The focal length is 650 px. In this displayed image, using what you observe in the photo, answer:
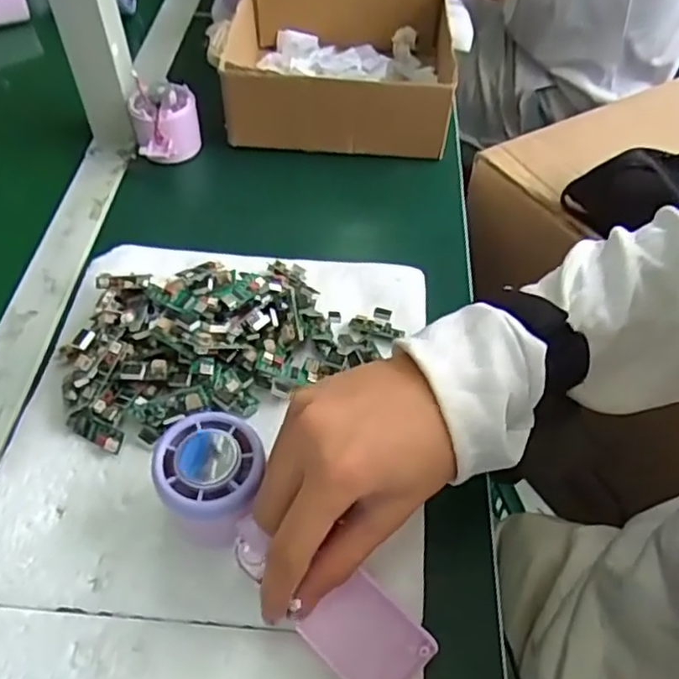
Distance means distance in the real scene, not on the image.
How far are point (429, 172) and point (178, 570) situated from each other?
40.8cm

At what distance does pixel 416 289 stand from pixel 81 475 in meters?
0.257

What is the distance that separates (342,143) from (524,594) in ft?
1.343

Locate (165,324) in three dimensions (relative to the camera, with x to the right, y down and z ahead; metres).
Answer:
(-0.107, -0.008, 0.400)

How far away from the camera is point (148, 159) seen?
1.857ft

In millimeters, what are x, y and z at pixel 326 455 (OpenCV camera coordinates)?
(-6, 50, 272)

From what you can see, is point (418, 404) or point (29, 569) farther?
point (29, 569)

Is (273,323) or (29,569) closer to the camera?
(29,569)

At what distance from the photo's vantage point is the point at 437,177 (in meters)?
0.589

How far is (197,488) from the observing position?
31.3 centimetres

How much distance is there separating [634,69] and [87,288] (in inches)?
32.22

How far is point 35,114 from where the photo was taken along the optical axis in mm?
804

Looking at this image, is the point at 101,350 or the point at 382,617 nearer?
the point at 382,617

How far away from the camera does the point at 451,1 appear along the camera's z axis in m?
0.767

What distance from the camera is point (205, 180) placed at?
0.596 meters

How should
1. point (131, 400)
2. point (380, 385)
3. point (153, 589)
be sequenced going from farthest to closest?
point (131, 400) > point (153, 589) > point (380, 385)

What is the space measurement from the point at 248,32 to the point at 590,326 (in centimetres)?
52.2

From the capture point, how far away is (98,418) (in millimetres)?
386

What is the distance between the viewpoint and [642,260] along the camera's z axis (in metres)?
0.350

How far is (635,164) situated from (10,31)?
68.3cm

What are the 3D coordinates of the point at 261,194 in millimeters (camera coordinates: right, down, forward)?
(-72, -132, 603)

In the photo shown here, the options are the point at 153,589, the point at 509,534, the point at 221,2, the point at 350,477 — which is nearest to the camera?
the point at 350,477

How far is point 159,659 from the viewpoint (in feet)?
1.014
